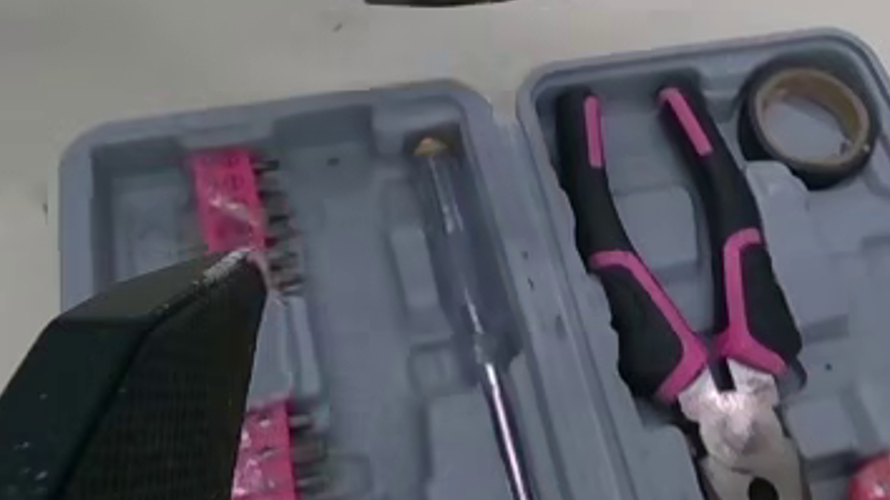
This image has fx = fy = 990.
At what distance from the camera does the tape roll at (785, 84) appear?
30.9 centimetres.

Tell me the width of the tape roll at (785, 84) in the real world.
4.1 centimetres.

